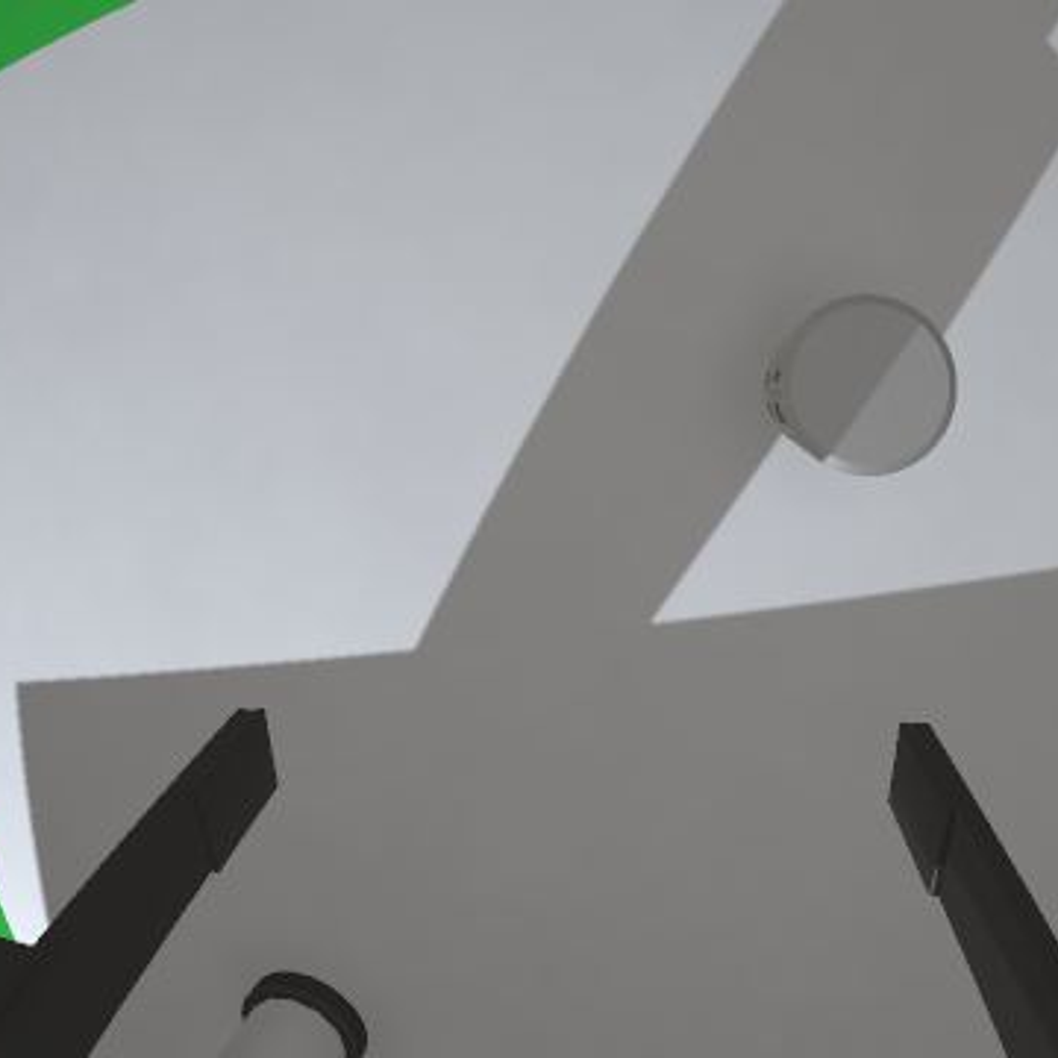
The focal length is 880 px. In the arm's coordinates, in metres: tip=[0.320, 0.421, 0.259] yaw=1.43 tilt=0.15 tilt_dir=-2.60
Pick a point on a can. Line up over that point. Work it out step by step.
Can: pixel (862, 386)
Going straight down, the gripper lands at: (679, 508)
Error right in the image ≈ 0.071 m
Error up in the image ≈ 0.062 m
Image right, in the arm's axes = (cos(yaw), sin(yaw)) = (cos(1.43), sin(1.43)) = (0.140, 0.990)
Image up, in the arm's axes = (-sin(yaw), cos(yaw)) = (-0.990, 0.140)
Move = error right * image right + error up * image up = 0.071 * (0.140, 0.990) + 0.062 * (-0.990, 0.140) = (-0.051, 0.079) m
Target = tip + move = (0.320, 0.421) + (-0.051, 0.079) = (0.269, 0.500) m
Distance to move = sqrt((-0.051)^2 + 0.079^2) = 0.094 m
Lined up already (within 0.02 m)? 0.094 >= 0.02, so no
